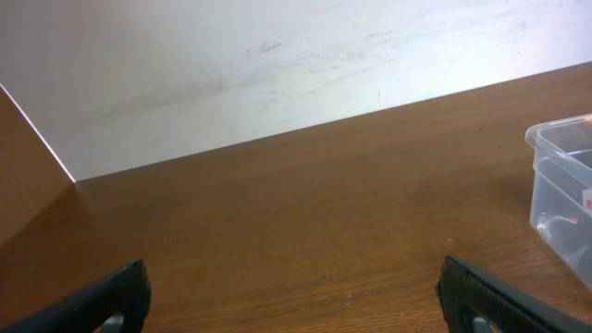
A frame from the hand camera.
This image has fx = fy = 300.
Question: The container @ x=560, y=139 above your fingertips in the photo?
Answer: Yes.

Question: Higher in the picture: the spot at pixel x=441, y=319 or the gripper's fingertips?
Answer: In the picture, the gripper's fingertips appear higher than the spot at pixel x=441, y=319.

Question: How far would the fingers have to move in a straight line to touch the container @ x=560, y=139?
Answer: Distance from the fingertips to the container @ x=560, y=139: 284 millimeters.

